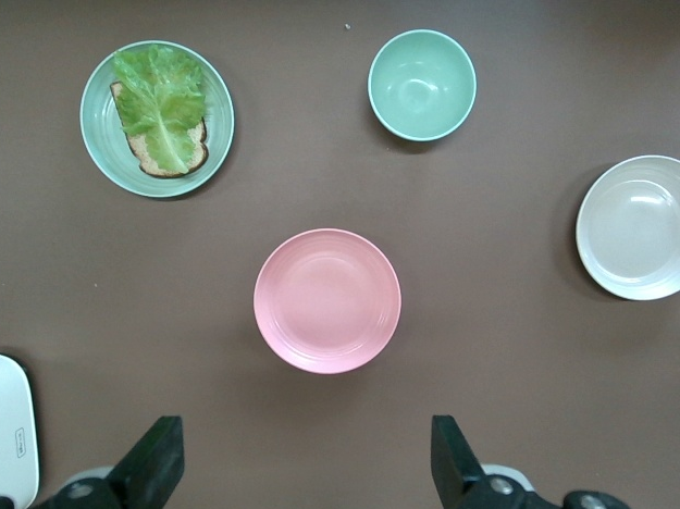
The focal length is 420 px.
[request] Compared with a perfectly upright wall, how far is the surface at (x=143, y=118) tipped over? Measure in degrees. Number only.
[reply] 83
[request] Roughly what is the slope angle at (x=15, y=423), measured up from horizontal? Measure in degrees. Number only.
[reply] 86
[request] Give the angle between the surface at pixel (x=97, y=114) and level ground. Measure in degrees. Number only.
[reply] 21
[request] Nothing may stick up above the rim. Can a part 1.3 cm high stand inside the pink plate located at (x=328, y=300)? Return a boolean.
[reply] True
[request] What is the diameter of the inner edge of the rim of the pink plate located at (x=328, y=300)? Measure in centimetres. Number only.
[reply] 18.1
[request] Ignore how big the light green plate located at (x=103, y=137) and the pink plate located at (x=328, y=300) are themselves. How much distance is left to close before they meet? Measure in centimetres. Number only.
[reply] 13.1
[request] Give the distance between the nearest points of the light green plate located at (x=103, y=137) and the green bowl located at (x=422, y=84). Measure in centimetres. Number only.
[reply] 17.7
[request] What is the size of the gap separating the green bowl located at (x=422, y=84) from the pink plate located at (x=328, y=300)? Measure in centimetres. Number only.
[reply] 14.2
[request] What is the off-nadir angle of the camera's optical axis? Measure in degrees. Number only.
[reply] 3
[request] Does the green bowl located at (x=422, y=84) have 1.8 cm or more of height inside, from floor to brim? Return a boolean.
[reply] True
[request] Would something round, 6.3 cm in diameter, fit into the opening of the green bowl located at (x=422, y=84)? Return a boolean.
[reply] True
